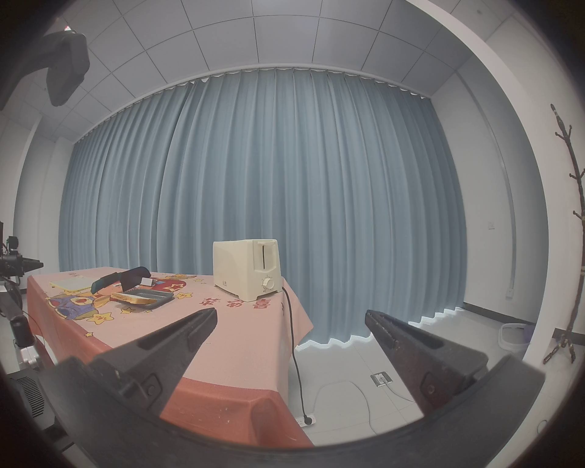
The camera's distance to the point at (190, 233) comes out to 1.2 meters.
The depth of the point at (257, 218) is 1.2 meters.
The point at (353, 191) and the point at (409, 189) sit about 0.6 meters from each other.
The distance between the lens and the point at (409, 189) is 1.3 meters.
The point at (190, 233) and the point at (257, 218) sit about 0.6 meters from each other.
The point at (353, 191) sits 1.3 meters from the camera.
